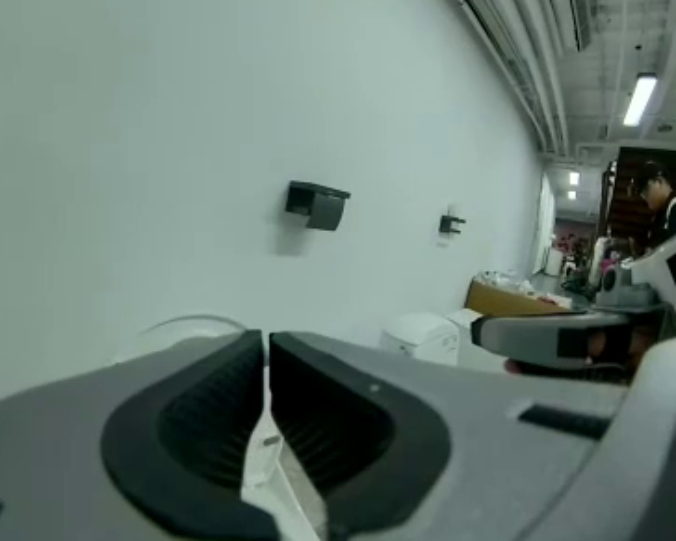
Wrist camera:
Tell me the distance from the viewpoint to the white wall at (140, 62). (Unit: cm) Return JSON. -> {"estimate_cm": 40.7}
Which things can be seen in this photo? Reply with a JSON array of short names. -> ["black gripper fingers", "pale wall", "black wall fixtures", "ceiling lights", "pipes", "person", "brown box", "white container"]
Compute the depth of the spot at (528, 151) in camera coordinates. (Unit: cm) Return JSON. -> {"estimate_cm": 349.2}
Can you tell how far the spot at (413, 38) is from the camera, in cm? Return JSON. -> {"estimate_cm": 108.7}
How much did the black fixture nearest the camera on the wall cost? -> The photo can't show what the fixture cost, so there's no way to tell.
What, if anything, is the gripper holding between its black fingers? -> Nothing, as far as can be seen
